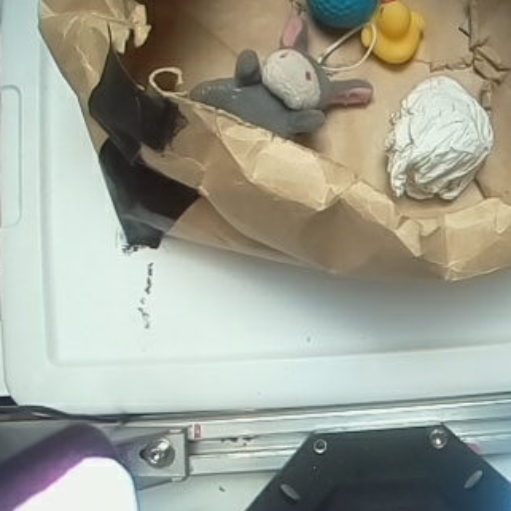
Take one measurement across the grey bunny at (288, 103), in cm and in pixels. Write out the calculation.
Actual size ≈ 4.9 cm
Edge pixels: (250, 50), (310, 132)
Apparent size = √((310 − 250)² + (132 − 50)²) = 102 px
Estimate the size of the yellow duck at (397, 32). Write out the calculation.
Actual size ≈ 2.9 cm
Edge pixels: (373, 18), (418, 45)
Apparent size = √((418 − 373)² + (45 − 18)²) = 52 px
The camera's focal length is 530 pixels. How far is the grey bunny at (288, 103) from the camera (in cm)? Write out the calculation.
Depth = focal length × actual size / apparent size = 530 × 4.9 / 102 = 25.5 cm
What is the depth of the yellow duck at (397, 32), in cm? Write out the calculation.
Depth = focal length × actual size / apparent size = 530 × 2.9 / 52 = 29.6 cm
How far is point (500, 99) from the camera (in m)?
0.290
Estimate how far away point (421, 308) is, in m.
0.283
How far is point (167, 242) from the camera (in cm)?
29.0
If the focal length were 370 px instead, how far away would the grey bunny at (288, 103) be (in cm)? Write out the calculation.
Depth = focal length × actual size / apparent size = 370 × 4.9 / 102 = 17.8 cm
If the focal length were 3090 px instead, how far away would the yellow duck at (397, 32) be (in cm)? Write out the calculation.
Depth = focal length × actual size / apparent size = 3090 × 2.9 / 52 = 172.3 cm
